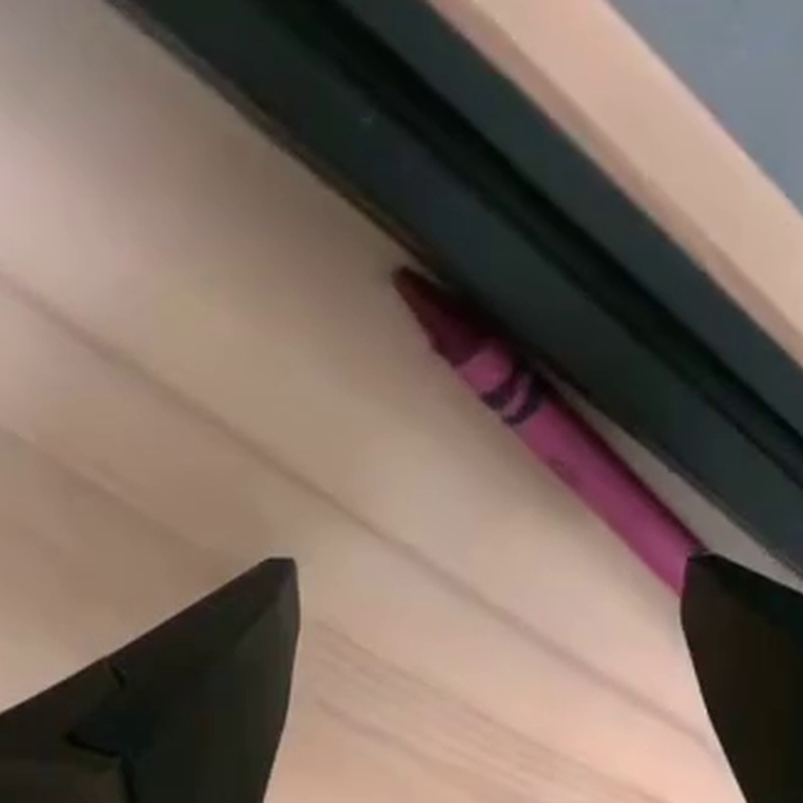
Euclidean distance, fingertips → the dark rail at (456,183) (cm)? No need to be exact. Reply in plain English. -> From the fingertips, the distance to the dark rail at (456,183) comes to 5 cm.
